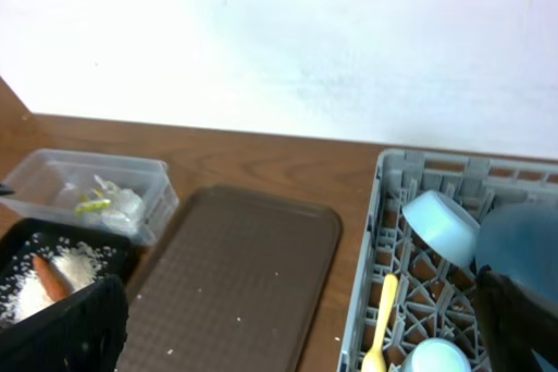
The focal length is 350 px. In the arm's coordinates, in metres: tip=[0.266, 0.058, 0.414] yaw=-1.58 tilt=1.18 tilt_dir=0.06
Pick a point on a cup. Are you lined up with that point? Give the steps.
Cup: at (438, 219)
Going straight down, the gripper lands: below the image
Gap right in the image ≈ 0.139 m
Gap up in the image ≈ 0.231 m
Image right, in the arm's axes = (cos(yaw), sin(yaw)) = (cos(-1.58), sin(-1.58)) = (-0.009, -1.000)
Image up, in the arm's axes = (-sin(yaw), cos(yaw)) = (1.000, -0.009)
Move = gap right × image right + gap up × image up = 0.139 × (-0.009, -1.000) + 0.231 × (1.000, -0.009) = (0.230, -0.141) m
Target = tip + move = (0.266, 0.058) + (0.230, -0.141) = (0.496, -0.083) m
Distance to move = √(0.230² + (-0.141)²) = 0.270 m
Lined up (within 0.02 m)? 0.270 ≥ 0.02, so no
